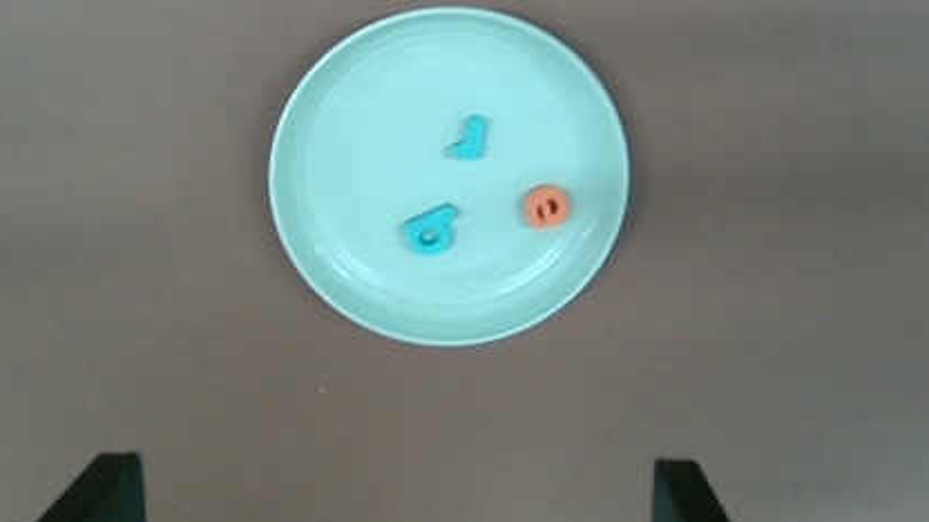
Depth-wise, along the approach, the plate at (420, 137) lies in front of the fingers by 334 mm.
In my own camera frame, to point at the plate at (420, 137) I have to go up.
